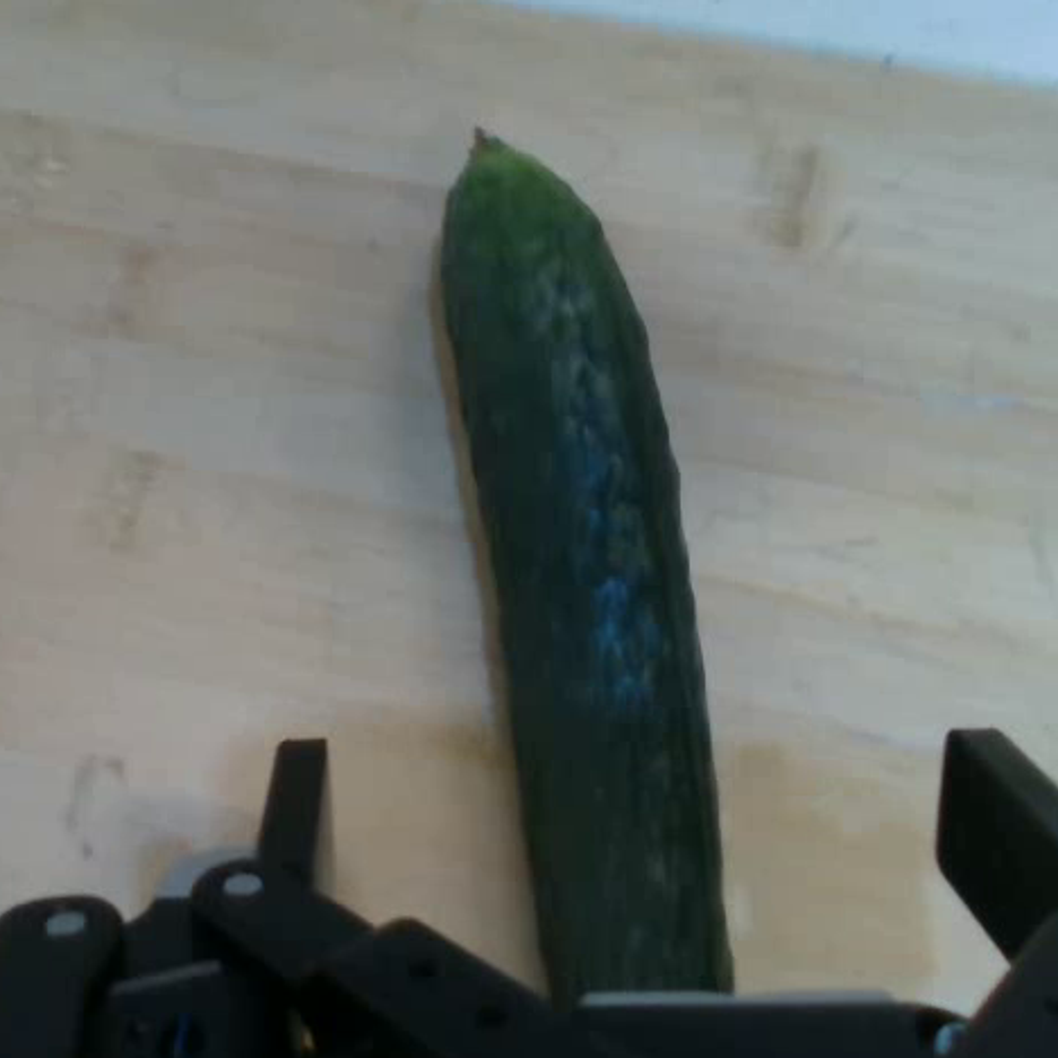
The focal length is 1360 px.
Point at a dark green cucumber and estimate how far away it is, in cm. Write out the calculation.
Location: (577, 475)
Endpoints: (493, 578), (683, 549)
Span in the image = sqrt((683 - 493)^2 + (578 - 549)^2) = 192 px
Real span ≈ 3.7 cm
Depth = focal length * real span / span in the image = 1360 * 3.7 / 192 = 26.2 cm
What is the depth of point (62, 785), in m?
0.308
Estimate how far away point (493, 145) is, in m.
0.294
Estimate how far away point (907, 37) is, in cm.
31.1
